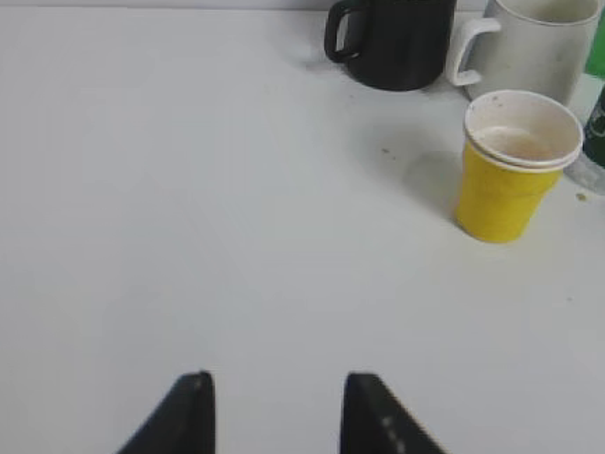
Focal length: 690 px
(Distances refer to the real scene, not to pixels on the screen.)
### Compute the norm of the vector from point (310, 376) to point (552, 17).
14.7 inches

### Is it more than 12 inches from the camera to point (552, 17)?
yep

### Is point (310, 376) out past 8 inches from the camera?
yep

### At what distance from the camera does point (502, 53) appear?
21.7 inches

